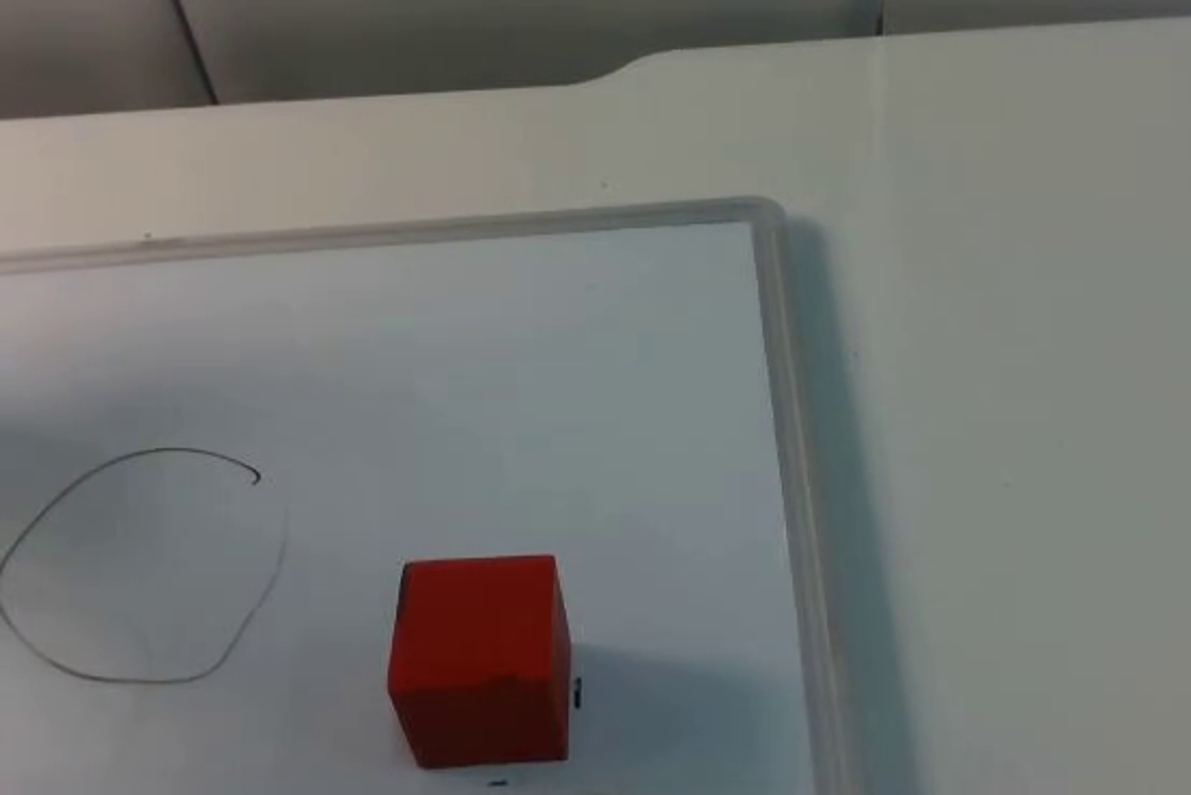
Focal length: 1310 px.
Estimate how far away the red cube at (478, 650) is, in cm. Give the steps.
Real span: about 6.7 cm
Endpoints: (474, 558), (484, 762)
Apparent span = sqrt((484 - 474)^2 + (762 - 558)^2) = 204 px
Depth = focal length * real span / apparent span = 1310 * 6.7 / 204 = 43.0 cm
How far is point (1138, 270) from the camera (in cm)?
59.0
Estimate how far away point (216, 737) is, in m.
0.450
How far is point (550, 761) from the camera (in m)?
0.433
